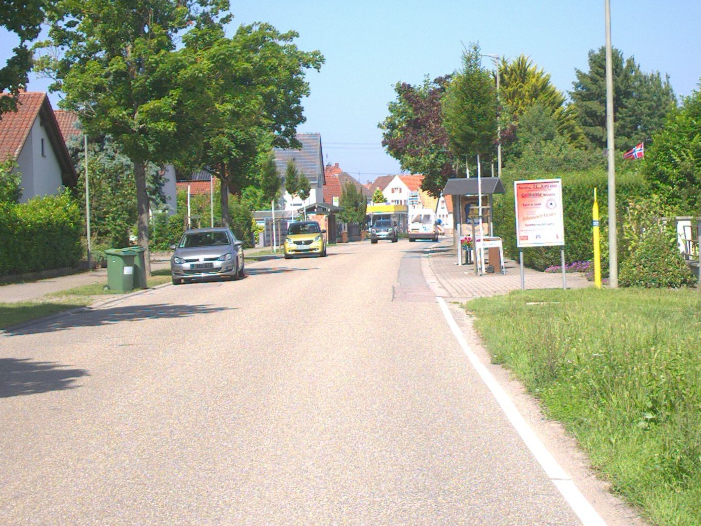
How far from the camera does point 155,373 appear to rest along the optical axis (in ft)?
58.2

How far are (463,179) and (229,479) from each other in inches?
2194

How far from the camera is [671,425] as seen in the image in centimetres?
1121

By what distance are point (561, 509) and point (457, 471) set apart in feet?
4.38

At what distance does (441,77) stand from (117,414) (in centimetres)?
6449

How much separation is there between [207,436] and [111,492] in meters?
2.50

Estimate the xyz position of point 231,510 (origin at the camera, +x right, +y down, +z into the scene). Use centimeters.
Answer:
(-63, 129, 913)

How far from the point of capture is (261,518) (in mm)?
8861

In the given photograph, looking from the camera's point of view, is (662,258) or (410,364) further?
(662,258)

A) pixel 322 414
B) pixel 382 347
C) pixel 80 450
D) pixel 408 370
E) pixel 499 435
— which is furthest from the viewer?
pixel 382 347

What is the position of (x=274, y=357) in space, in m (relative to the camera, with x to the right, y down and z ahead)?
(-0.86, 1.06, 19.60)

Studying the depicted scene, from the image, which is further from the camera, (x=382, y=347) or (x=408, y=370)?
(x=382, y=347)

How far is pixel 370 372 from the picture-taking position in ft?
57.7

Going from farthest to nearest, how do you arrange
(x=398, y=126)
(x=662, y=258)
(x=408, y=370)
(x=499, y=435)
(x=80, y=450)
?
1. (x=398, y=126)
2. (x=662, y=258)
3. (x=408, y=370)
4. (x=499, y=435)
5. (x=80, y=450)

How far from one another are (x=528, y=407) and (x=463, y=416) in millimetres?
984

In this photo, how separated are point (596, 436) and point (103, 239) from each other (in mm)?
49466

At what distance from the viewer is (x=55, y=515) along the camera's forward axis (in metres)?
9.00

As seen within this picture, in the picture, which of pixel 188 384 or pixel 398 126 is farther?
pixel 398 126

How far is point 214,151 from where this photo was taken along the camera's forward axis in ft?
201

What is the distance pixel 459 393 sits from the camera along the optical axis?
50.7 feet

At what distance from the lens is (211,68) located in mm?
46726

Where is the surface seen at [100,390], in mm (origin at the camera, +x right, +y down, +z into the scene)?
(-2293, 1163, 15959)

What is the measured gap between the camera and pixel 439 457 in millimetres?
11226
